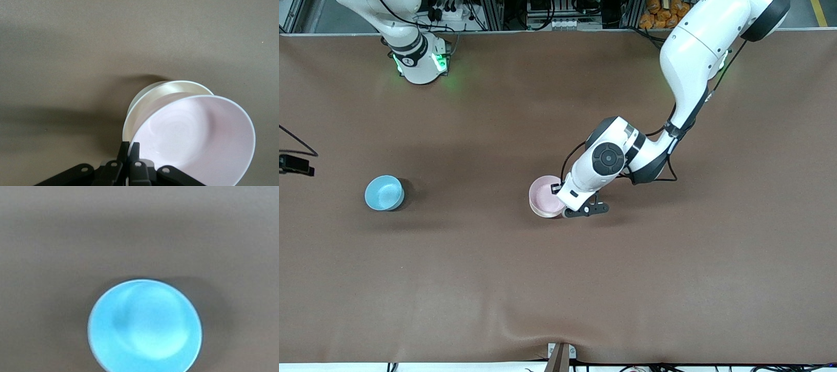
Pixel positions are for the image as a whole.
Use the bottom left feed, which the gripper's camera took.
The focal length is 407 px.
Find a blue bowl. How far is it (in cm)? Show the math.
Location: (143, 331)
Edges: (87, 332), (201, 332)
Size in pixels = 201 - 87 = 114 px
Physical size: about 12.5 cm
Depth = focal length * physical size / size in pixels = 407 * 12.5 / 114 = 44.6 cm
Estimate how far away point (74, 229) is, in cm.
45.3
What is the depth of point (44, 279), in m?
0.472
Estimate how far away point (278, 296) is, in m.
0.464
